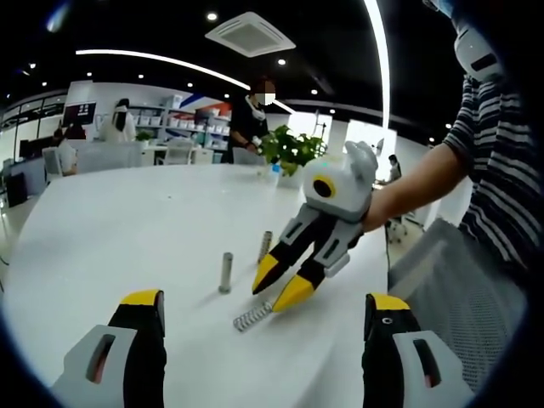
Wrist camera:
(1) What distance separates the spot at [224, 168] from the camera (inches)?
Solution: Looks like 47.9 in.
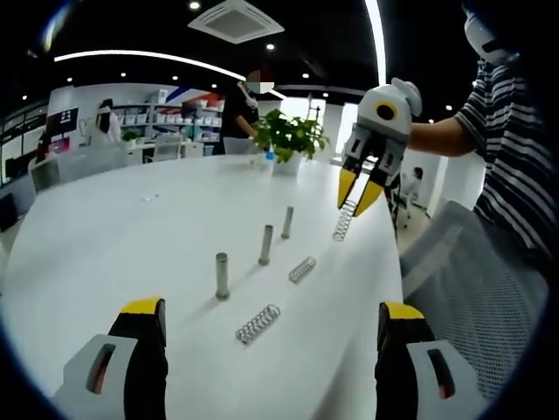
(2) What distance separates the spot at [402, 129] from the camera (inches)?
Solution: Looks like 6.8 in.
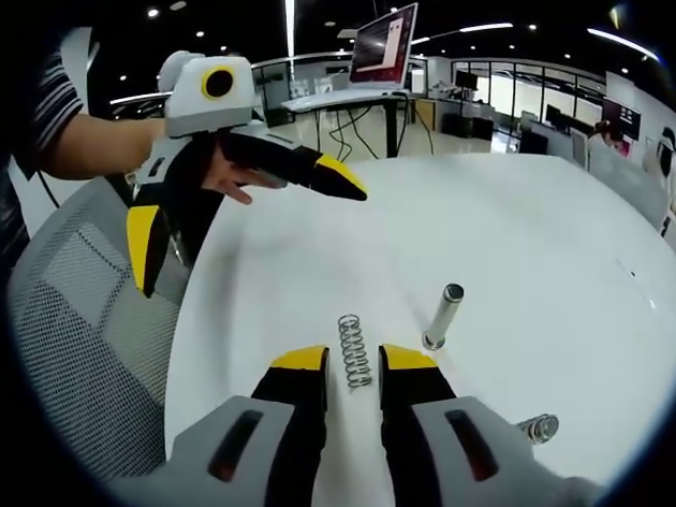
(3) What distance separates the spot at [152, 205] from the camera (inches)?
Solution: Looks like 3.6 in.
